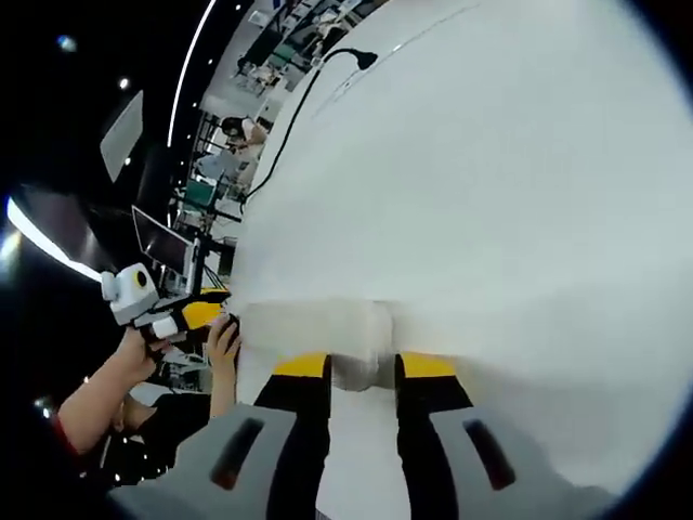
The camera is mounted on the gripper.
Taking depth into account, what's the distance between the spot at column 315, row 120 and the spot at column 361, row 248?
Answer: about 31.2 centimetres
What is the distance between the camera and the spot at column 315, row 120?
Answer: about 36.2 centimetres
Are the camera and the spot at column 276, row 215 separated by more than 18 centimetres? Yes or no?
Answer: yes
